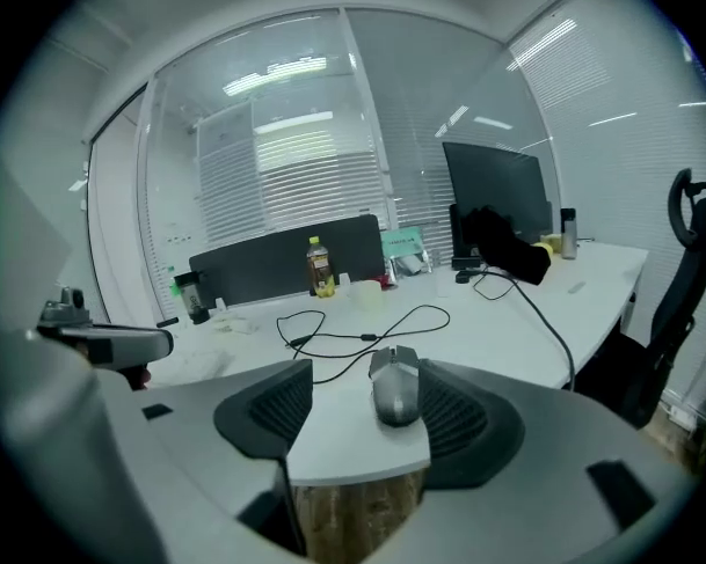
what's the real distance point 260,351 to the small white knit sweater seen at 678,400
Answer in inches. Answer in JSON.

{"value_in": null}

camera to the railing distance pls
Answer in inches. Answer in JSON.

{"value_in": null}

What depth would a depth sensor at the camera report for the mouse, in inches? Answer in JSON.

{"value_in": 6.1}

